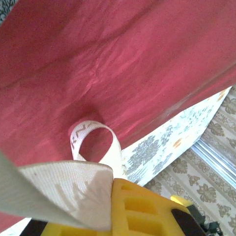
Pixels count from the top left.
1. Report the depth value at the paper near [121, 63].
approximately 0.127 m
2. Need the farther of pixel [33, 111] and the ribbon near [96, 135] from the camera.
the ribbon near [96, 135]
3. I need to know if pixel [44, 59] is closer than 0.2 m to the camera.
yes
